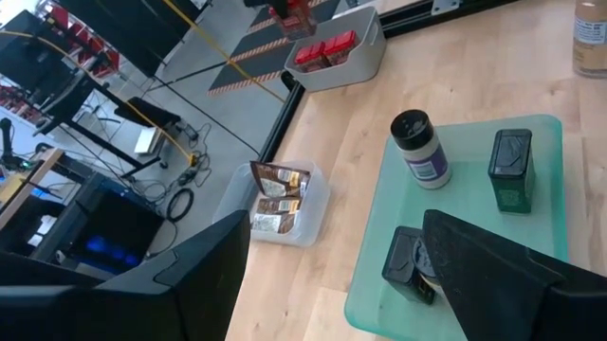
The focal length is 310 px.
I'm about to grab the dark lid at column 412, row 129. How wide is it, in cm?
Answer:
4.0 cm
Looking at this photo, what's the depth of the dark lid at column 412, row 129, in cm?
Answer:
34.2 cm
